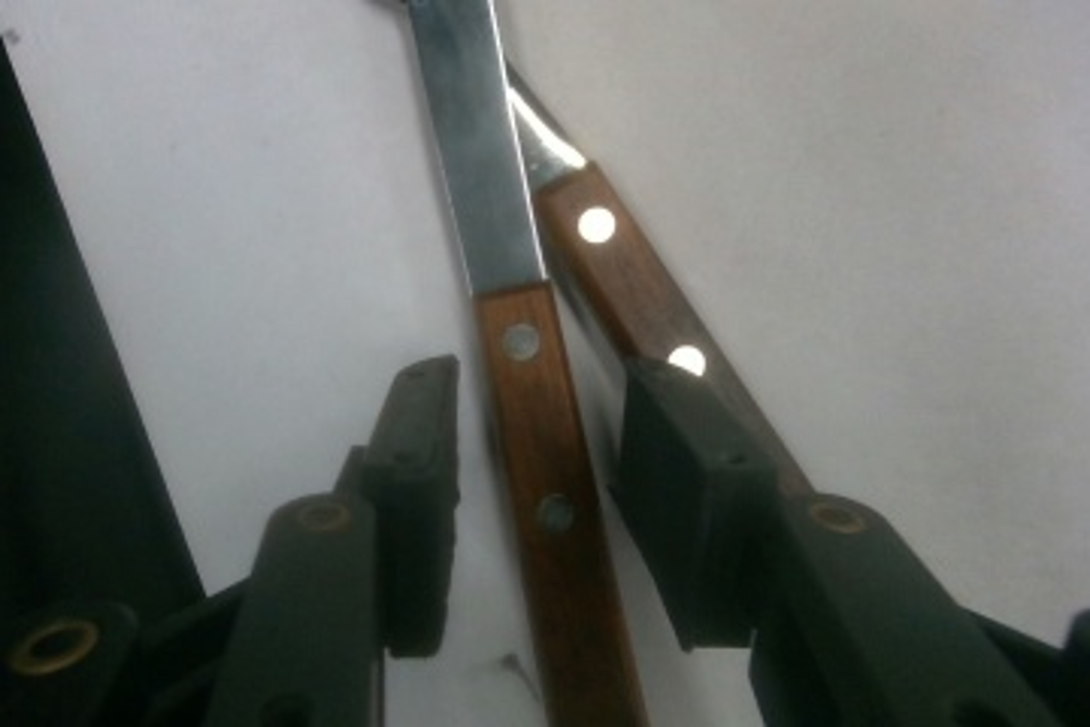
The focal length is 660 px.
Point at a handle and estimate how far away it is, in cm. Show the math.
Pixel: (570, 589)
Opposite edges: (517, 519), (597, 502)
Size in the image = √((597 − 517)² + (519 − 502)²) = 82 px
Physical size ≈ 1.3 cm
Depth = focal length × physical size / size in the image = 660 × 1.3 / 82 = 10.5 cm
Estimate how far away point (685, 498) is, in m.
0.07
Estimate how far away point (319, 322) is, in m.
0.12
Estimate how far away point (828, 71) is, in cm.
11.9
